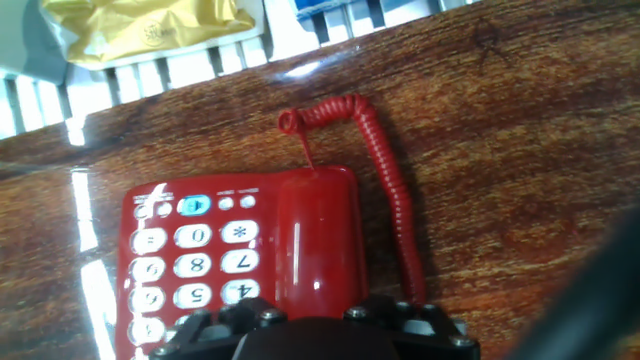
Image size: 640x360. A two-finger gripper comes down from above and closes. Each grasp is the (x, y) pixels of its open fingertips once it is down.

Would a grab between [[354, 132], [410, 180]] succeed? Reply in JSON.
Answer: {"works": false, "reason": "too_narrow"}

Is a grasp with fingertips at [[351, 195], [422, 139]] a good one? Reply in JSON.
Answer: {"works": true}

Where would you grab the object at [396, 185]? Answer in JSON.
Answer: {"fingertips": [[364, 192], [414, 154]]}

